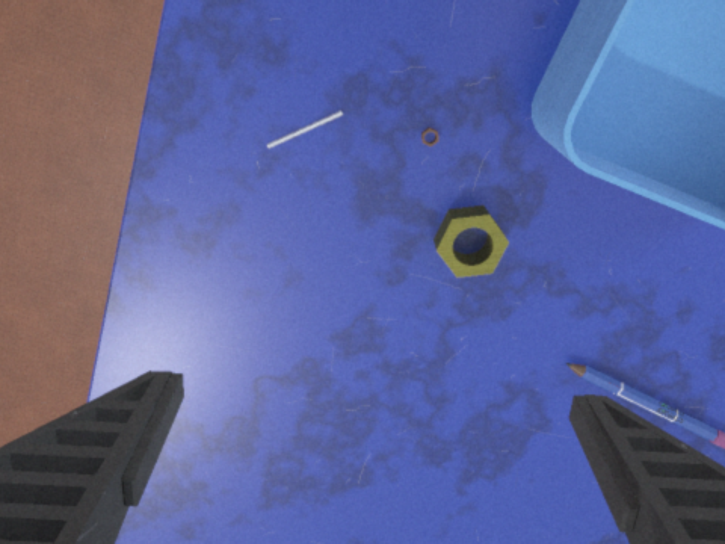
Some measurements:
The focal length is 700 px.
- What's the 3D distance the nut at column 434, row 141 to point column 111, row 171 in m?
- approximately 1.037 m
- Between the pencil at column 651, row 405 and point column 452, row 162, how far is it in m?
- approximately 0.224 m
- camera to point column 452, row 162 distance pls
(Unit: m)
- approximately 0.424 m
